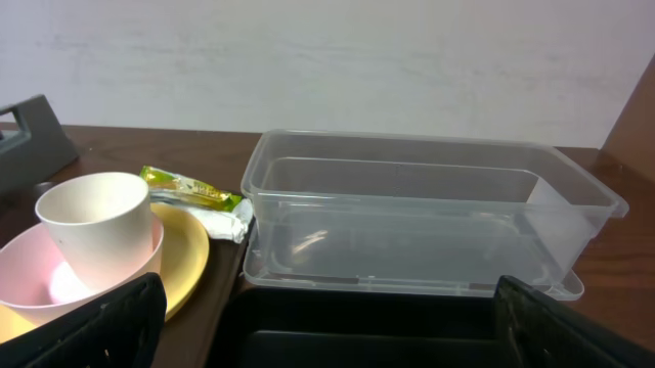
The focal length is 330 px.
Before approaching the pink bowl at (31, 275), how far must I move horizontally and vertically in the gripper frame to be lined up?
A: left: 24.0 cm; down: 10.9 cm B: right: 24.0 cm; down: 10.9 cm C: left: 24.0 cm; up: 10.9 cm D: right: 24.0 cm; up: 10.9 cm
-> A: left: 24.0 cm; down: 10.9 cm
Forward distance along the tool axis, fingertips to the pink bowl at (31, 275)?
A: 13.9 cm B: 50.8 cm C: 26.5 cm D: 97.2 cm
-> A: 13.9 cm
